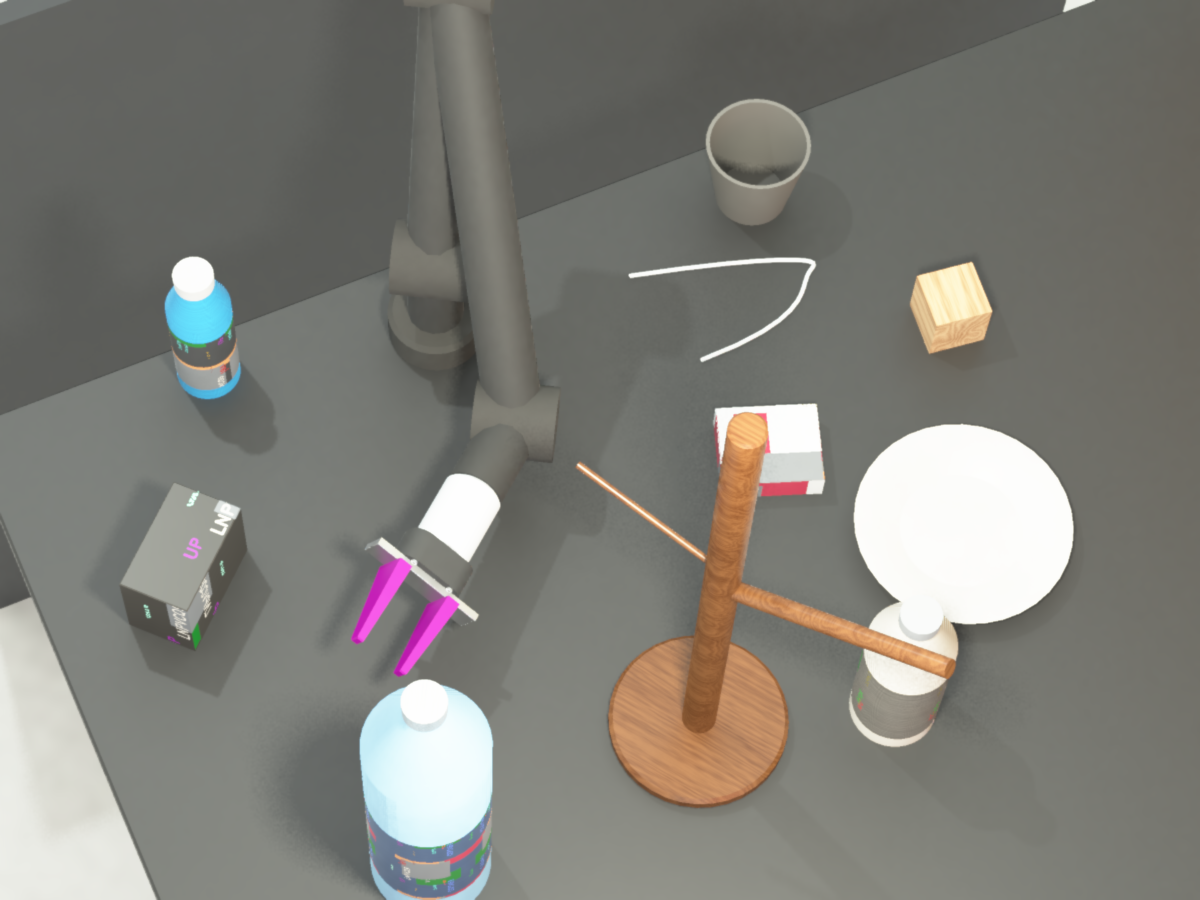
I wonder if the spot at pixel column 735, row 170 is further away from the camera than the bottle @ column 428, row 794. Yep
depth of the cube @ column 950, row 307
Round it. 2.5 meters.
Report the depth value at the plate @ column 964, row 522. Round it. I'd say 2.4 meters.
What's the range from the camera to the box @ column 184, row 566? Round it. The depth is 2.3 meters.
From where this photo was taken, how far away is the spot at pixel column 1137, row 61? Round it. Approximately 2.6 meters.
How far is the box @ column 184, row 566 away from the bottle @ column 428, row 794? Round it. That's roughly 0.3 meters.
